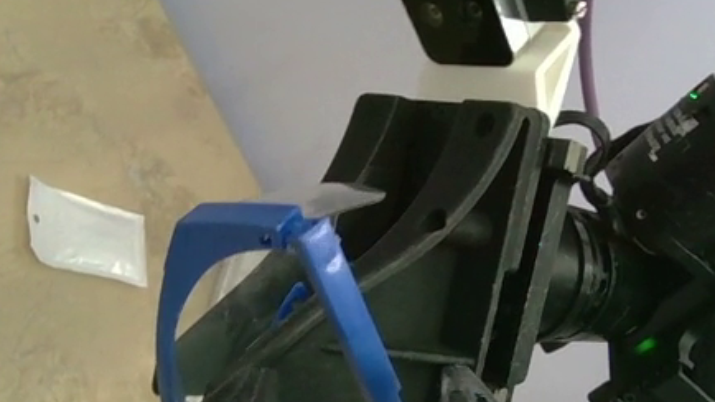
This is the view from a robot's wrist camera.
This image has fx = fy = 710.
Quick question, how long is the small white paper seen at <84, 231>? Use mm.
92 mm end to end.

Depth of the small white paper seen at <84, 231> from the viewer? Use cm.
Roughly 49.2 cm.

